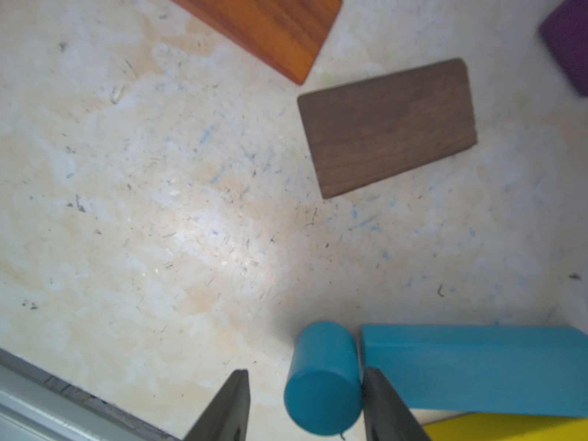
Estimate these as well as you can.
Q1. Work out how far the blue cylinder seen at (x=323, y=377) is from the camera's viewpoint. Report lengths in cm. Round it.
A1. around 8 centimeters

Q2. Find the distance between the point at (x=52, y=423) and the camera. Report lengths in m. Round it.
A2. around 0.14 meters

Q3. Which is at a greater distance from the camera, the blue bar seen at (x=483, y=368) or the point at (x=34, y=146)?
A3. the point at (x=34, y=146)

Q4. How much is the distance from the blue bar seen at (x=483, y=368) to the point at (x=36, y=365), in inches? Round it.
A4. around 9 inches

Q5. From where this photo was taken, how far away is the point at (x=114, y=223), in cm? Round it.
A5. around 12 centimeters

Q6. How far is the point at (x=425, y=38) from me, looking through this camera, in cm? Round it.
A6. around 9 centimeters

